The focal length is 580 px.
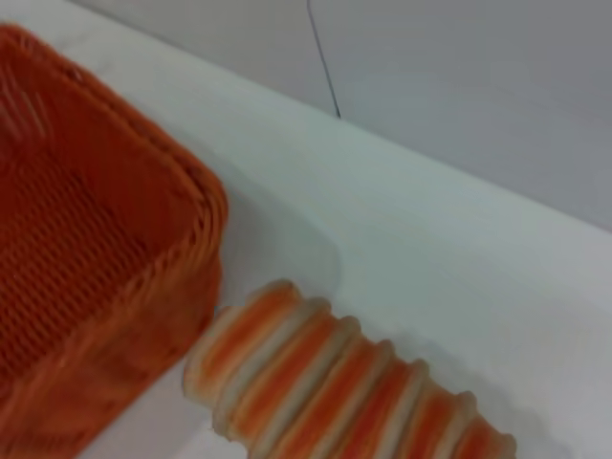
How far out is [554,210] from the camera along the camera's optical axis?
31.9 centimetres

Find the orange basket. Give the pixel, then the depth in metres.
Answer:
[106,277], 0.358 metres

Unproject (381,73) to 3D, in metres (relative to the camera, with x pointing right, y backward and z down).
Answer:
(0.039, -0.331, -0.090)

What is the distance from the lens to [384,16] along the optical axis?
0.962ft

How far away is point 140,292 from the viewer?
230mm

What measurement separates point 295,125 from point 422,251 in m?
0.142

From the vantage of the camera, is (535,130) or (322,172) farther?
(322,172)

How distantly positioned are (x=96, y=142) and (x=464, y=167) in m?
0.217

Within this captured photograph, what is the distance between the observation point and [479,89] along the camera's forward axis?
0.286 meters

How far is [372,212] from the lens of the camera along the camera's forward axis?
348mm

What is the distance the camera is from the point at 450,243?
1.058 feet

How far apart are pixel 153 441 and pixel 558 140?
24.9 centimetres

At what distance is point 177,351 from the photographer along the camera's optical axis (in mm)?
304

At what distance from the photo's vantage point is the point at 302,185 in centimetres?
37.5

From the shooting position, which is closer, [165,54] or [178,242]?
[178,242]

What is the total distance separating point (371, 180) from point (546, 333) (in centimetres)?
13.8

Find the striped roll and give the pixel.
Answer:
(335,396)

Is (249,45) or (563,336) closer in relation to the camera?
(563,336)

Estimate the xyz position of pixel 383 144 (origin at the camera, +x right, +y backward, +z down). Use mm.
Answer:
(47, -379, -56)
